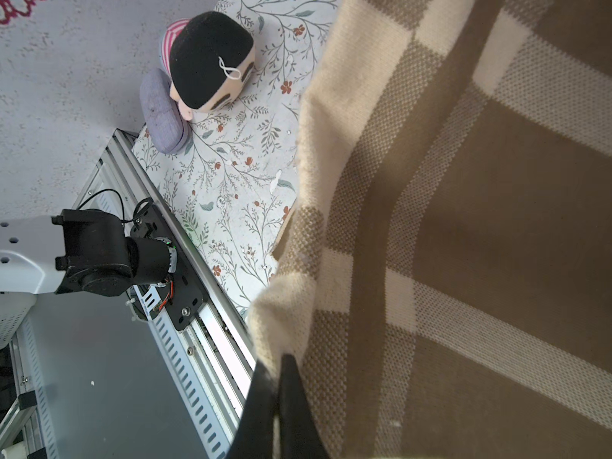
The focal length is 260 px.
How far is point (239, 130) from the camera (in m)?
0.377
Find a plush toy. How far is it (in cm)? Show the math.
Pixel: (212, 48)
Edges: (171, 77), (253, 41)
Span in pixels = √((253 - 171)² + (77 - 41)²) = 90 px
Real span ≈ 11.3 cm
Depth = focal length · real span / span in pixels = 260 · 11.3 / 90 = 32.6 cm
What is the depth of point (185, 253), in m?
0.387
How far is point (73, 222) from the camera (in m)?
0.267
